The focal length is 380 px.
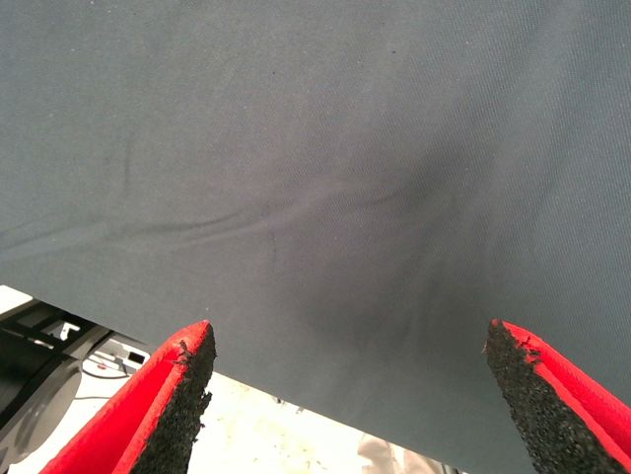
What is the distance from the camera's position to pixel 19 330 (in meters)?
0.528

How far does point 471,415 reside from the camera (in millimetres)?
215

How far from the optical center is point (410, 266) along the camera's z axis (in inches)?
7.19

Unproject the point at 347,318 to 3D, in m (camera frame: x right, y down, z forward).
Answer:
(0.015, 0.038, 0.195)

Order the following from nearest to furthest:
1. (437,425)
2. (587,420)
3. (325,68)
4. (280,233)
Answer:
(587,420), (325,68), (280,233), (437,425)

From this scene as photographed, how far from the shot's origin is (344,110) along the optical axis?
158mm

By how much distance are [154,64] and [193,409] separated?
138 mm

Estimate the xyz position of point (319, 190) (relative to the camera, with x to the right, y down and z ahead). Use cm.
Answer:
(0.1, -2.4, 17.1)

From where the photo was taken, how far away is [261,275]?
0.189 meters

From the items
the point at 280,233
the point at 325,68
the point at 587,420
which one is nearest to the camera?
the point at 587,420

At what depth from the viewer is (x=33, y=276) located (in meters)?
0.196

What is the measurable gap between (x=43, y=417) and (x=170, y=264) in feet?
1.285

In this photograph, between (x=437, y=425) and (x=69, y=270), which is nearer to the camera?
(x=69, y=270)

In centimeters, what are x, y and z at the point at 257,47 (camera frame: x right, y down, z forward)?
(-2.4, -7.8, 15.1)

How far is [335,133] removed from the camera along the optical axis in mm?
162

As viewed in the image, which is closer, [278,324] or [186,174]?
[186,174]

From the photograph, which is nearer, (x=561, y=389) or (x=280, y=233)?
(x=561, y=389)

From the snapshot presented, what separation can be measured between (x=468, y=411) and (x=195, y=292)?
165 millimetres

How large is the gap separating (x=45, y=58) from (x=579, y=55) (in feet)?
0.705

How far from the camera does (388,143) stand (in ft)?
0.532

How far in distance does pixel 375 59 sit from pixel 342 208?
6.3 cm

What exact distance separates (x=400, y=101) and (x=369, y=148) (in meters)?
0.023

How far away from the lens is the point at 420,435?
223 millimetres
